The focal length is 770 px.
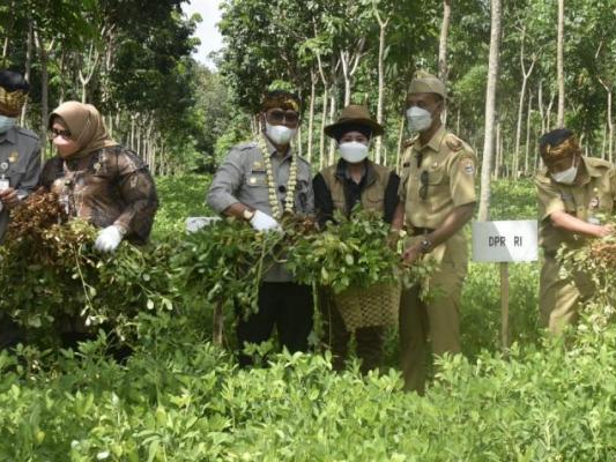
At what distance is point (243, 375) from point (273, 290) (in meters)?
1.19

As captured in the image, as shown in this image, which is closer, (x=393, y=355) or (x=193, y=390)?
(x=193, y=390)

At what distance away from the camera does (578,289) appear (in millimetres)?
4909

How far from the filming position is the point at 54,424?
8.56ft

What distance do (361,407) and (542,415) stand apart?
655mm

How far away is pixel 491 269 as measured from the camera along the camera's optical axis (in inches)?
381

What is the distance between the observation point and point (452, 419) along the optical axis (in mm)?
2825

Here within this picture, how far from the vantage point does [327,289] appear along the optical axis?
14.2 feet

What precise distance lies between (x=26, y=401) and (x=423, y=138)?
2919mm

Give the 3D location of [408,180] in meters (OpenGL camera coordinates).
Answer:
(0.64, 0.32, -4.91)

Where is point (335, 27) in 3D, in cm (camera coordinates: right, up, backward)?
(69, 508, -1924)

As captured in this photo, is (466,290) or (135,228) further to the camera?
(466,290)

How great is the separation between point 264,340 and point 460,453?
208cm

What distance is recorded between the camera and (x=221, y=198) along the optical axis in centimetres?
428

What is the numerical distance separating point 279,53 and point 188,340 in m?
23.2

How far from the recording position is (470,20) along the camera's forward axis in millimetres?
27233

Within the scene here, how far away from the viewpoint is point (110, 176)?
13.8 feet

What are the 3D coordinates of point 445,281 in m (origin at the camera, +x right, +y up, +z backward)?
(0.84, -0.31, -4.73)

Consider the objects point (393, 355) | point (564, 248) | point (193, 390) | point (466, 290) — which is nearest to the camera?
point (193, 390)

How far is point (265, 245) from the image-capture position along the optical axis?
156 inches

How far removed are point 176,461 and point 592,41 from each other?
27609 mm

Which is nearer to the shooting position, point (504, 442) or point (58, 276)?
point (504, 442)

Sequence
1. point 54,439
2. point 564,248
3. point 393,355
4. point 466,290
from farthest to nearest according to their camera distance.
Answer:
point 466,290
point 393,355
point 564,248
point 54,439
